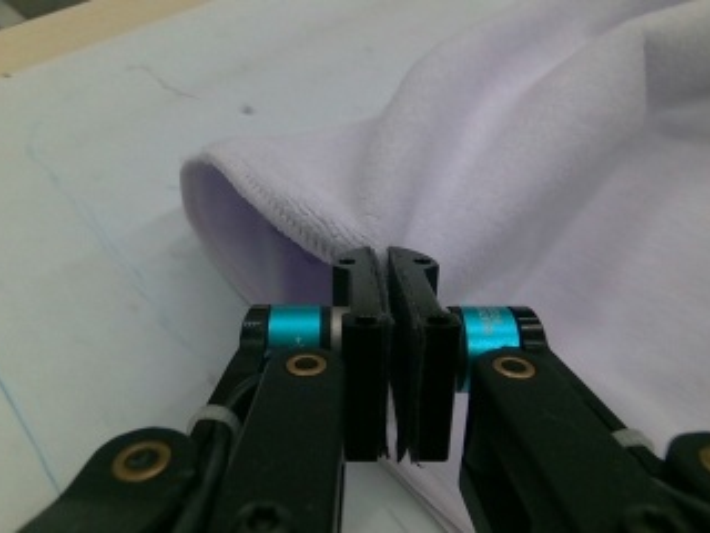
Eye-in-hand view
> More than 8 cm between the camera and the point at <123, 367>?
Yes
> does the point at <163, 154> sit closer to the lens than the point at <313, 63> does
Yes
> Tell me if the point at <438, 38> is nearer to the camera than 10 cm.
No
> what depth is the point at <196, 32> at
Measure in cm.
26.6 cm
